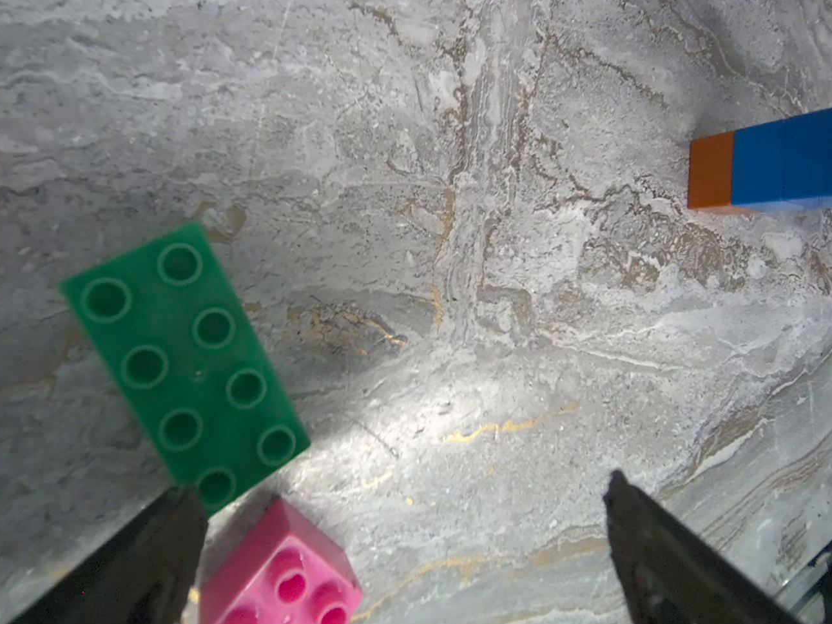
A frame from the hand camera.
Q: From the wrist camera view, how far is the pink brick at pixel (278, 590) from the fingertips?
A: 4.7 cm
